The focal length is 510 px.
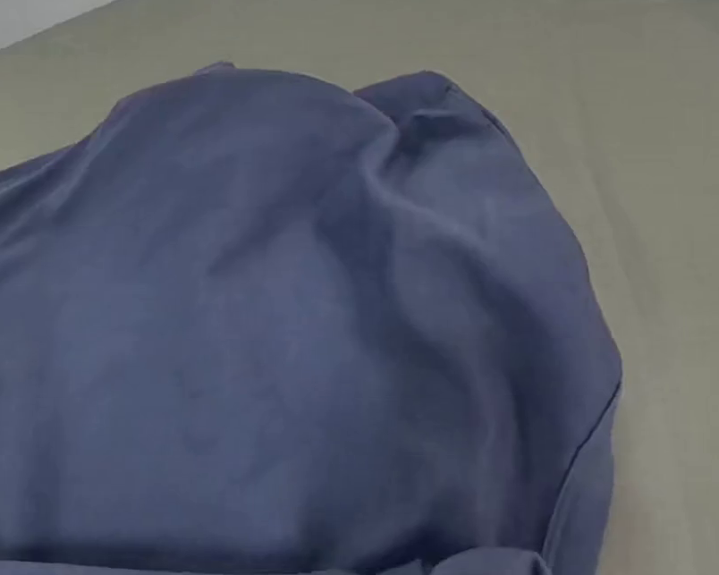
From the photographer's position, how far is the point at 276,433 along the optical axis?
5.91 inches

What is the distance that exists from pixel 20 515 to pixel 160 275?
103 millimetres

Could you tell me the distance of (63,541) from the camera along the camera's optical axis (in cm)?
14.3

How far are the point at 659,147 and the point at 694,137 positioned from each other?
0.032 metres

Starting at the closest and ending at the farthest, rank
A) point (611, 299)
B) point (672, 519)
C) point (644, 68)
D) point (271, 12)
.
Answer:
point (672, 519)
point (611, 299)
point (644, 68)
point (271, 12)

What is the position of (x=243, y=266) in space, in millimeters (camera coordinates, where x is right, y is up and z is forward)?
(-42, 9, 186)

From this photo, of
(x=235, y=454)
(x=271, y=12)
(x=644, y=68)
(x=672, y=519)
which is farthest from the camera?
(x=271, y=12)

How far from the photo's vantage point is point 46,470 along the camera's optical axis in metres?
0.156

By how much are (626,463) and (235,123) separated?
201 mm

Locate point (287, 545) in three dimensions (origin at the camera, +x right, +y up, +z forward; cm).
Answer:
(-2.3, -7.1, 13.0)

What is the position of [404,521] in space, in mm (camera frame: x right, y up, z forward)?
(11, -62, 126)

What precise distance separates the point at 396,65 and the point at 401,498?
0.908 feet

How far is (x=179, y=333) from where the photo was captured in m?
0.177

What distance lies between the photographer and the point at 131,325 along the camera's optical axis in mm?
184

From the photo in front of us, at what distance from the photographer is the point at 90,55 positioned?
0.485 meters

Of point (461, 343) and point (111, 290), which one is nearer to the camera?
point (461, 343)

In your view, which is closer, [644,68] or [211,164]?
[211,164]

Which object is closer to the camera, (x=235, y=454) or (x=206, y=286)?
(x=235, y=454)

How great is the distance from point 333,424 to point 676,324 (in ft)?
0.416

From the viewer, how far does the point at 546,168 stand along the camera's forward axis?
0.738 feet

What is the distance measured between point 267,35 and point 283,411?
0.355 meters

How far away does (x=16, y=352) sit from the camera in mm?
187

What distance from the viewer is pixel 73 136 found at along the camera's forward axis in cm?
32.9
